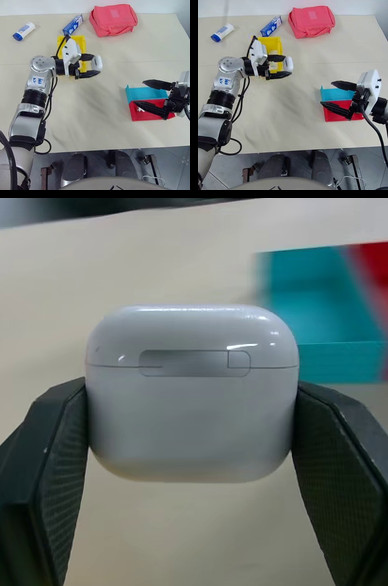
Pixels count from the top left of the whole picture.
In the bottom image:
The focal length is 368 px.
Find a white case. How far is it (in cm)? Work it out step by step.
Pixel: (192, 392)
Endpoints: (88, 394), (296, 394)
Apparent span = 296 - 88 = 208 px
Actual span ~ 5.0 cm
Depth = focal length * actual span / apparent span = 368 * 5.0 / 208 = 8.8 cm
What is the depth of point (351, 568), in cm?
6.4
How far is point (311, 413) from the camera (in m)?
0.08
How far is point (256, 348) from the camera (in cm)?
8.5
